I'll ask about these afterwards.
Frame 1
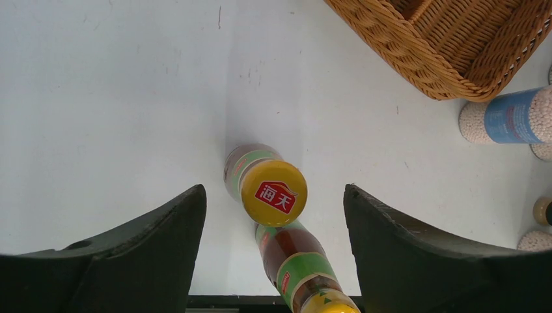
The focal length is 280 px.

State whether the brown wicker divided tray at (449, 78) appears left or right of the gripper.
Right.
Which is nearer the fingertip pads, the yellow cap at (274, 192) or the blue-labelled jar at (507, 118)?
The yellow cap.
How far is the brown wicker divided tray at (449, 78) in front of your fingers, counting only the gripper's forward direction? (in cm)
17.0 cm.
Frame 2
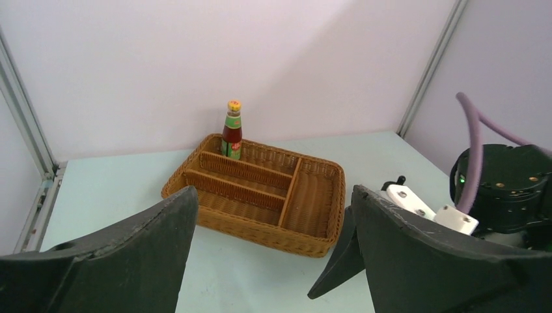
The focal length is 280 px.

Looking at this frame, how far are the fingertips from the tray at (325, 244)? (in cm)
44.9 cm.
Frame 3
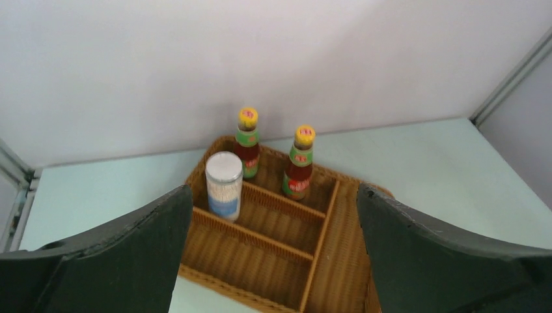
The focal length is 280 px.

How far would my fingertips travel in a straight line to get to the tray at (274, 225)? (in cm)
41.9 cm.
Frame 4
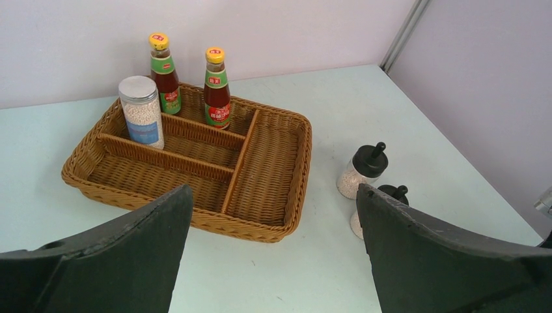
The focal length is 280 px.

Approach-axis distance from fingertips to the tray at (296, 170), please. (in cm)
26.3 cm.
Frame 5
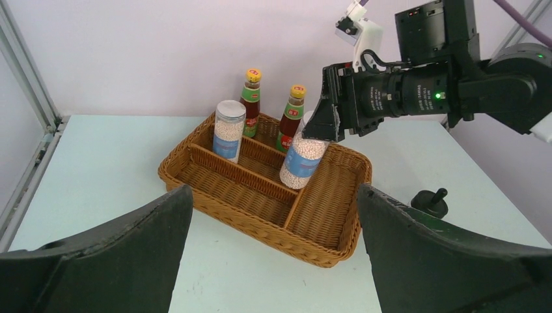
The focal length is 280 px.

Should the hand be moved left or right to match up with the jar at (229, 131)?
Left.
